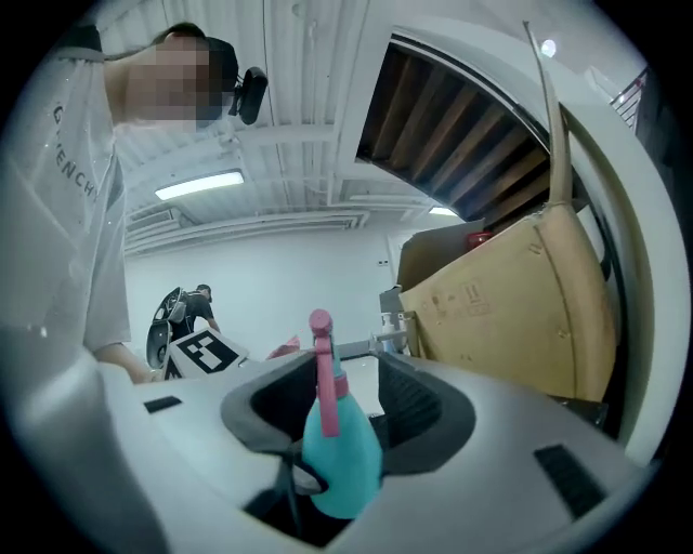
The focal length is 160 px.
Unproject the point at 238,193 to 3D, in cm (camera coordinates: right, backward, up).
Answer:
(-159.7, -202.0, 121.4)

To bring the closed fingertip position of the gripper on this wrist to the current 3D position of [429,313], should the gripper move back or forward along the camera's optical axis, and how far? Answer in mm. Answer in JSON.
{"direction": "forward", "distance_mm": 317}

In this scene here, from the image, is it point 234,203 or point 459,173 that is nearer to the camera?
point 459,173

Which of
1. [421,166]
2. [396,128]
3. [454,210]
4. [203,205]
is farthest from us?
[203,205]

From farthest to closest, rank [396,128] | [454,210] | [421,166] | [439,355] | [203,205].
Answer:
[203,205], [454,210], [421,166], [396,128], [439,355]

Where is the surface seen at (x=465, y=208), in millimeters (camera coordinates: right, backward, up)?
(1542, -1769, 868)

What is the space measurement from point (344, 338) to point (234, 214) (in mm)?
2808

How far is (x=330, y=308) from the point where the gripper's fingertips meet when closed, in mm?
2499

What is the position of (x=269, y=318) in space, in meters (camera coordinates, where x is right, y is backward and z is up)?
(-1.197, -2.346, -0.679)

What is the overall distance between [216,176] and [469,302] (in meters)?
2.209

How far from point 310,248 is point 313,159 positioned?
4.541 feet

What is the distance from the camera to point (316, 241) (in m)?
2.771

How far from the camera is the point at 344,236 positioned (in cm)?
288.7

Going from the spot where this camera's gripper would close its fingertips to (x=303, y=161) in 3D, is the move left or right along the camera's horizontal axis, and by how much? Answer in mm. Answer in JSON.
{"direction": "left", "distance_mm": 535}

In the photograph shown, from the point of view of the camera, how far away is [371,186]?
2292mm

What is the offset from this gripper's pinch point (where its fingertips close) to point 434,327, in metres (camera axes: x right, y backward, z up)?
(0.251, -0.302, -0.092)

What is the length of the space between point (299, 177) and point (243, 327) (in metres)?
2.335

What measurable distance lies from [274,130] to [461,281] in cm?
201.0

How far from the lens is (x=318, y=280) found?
261.9 cm

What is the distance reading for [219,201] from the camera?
2.050 meters

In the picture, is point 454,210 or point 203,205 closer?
point 454,210

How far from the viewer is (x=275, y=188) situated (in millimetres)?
2148

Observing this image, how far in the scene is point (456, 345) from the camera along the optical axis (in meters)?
0.333

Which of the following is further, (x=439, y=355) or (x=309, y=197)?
(x=309, y=197)

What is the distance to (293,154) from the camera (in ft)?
5.439

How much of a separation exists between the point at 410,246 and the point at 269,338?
97.94 inches

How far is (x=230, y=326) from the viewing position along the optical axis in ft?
7.231
